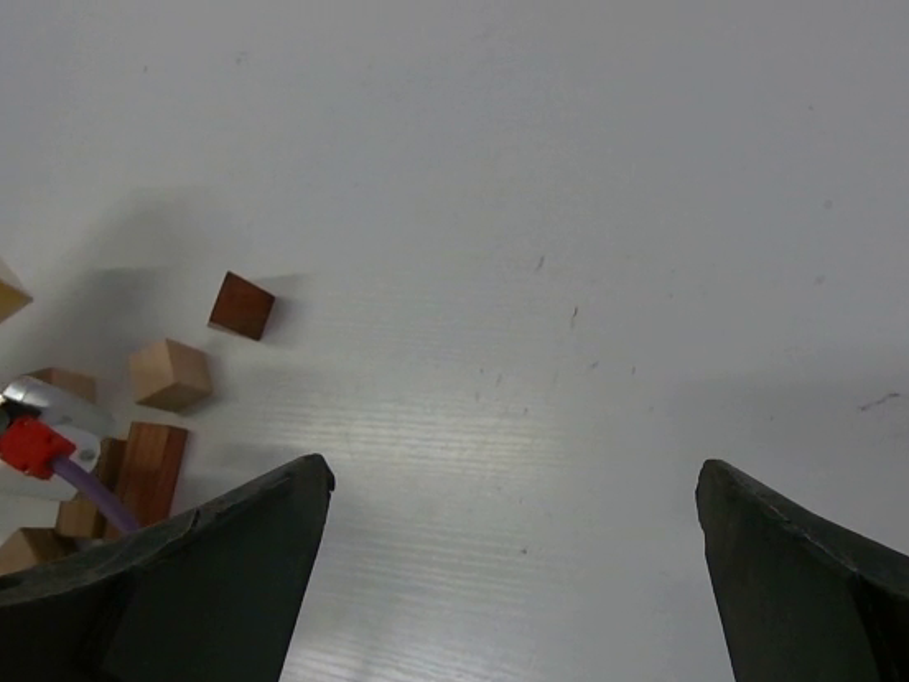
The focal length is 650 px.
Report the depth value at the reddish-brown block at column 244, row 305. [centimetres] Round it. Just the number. 37
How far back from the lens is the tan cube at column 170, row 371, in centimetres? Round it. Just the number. 36
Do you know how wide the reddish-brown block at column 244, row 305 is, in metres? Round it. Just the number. 0.03
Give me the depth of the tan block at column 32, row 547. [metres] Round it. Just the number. 0.36
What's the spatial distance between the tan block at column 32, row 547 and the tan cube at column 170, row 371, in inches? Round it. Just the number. 5
